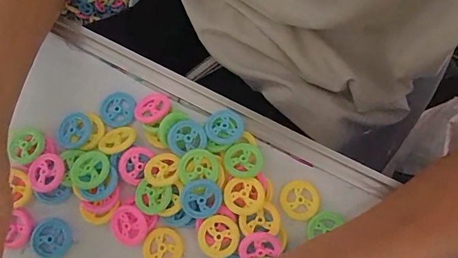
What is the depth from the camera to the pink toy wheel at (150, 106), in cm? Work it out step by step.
Edge pixels: (134, 107), (170, 107)
Physical span across the view ≈ 2.9 cm
Span in the image = 170 - 134 = 36 px
Focal length ≈ 380 px
Distance from the camera = focal length × physical span / span in the image = 380 × 2.9 / 36 = 30.6 cm
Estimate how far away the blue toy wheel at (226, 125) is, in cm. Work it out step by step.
Edge pixels: (204, 127), (244, 127)
Physical span across the view ≈ 3.2 cm
Span in the image = 244 - 204 = 40 px
Distance from the camera = focal length × physical span / span in the image = 380 × 3.2 / 40 = 30.4 cm
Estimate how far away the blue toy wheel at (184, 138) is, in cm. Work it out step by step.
Edge pixels: (166, 139), (207, 139)
Physical span across the view ≈ 3.1 cm
Span in the image = 207 - 166 = 41 px
Distance from the camera = focal length × physical span / span in the image = 380 × 3.1 / 41 = 28.7 cm
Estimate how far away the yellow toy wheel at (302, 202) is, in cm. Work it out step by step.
Edge pixels: (279, 200), (320, 200)
Physical span across the view ≈ 3.2 cm
Span in the image = 320 - 279 = 41 px
Distance from the camera = focal length × physical span / span in the image = 380 × 3.2 / 41 = 29.7 cm
